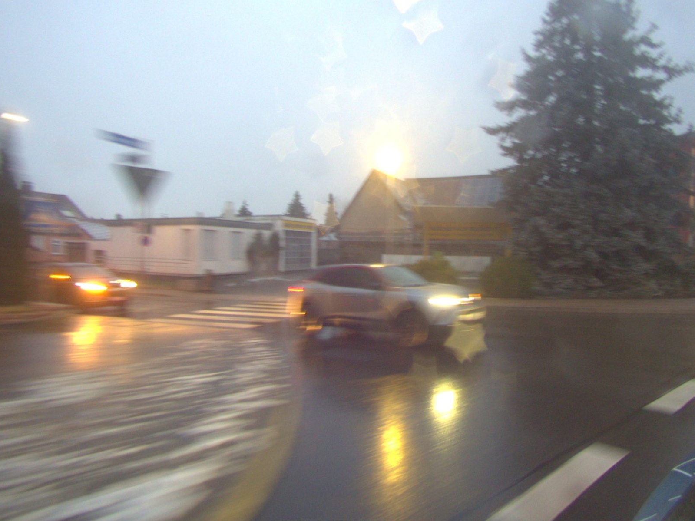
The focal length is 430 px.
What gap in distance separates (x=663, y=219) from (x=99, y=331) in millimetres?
18394

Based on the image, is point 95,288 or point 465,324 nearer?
point 465,324

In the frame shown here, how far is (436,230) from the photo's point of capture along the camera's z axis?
27.4 metres

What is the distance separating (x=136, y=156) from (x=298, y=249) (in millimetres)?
25259

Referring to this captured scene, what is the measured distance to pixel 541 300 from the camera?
1432cm

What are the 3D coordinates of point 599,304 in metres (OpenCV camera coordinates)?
(7.51, 1.26, 13.02)

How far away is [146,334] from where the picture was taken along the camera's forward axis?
28.6 feet

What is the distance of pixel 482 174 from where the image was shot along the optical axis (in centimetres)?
4731

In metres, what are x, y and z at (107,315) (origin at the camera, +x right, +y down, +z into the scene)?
(-7.13, 1.58, 12.68)

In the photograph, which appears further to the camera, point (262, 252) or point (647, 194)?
point (262, 252)

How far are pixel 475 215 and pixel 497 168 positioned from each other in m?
6.71

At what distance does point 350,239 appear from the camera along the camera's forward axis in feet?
136

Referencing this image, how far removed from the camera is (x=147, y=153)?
25.8ft

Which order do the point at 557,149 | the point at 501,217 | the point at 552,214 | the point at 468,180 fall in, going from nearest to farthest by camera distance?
the point at 552,214 < the point at 557,149 < the point at 501,217 < the point at 468,180

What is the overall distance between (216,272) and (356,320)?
19.6 metres

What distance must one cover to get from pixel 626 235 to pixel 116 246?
28205mm

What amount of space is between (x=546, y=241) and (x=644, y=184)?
418cm

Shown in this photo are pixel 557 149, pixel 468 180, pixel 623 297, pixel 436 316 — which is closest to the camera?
pixel 436 316

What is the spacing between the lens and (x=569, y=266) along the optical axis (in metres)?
16.7

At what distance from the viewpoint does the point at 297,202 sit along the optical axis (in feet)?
239

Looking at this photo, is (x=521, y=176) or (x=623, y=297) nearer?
(x=623, y=297)

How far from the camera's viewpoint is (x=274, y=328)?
1039 cm

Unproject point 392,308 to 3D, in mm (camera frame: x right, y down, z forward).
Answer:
(817, 853, 7934)
